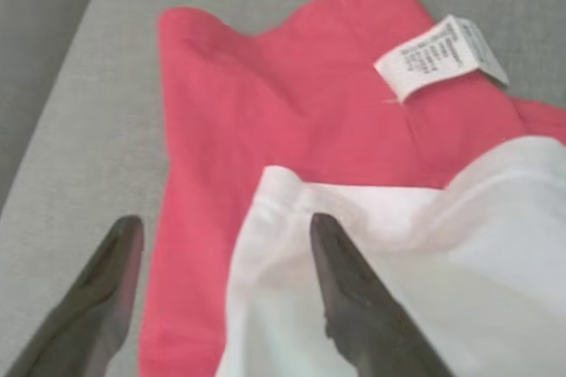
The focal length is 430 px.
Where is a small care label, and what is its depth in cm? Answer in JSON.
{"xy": [438, 58], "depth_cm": 19.0}
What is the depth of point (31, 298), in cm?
23.4
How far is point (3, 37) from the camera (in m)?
0.361
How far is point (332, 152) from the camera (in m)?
0.195
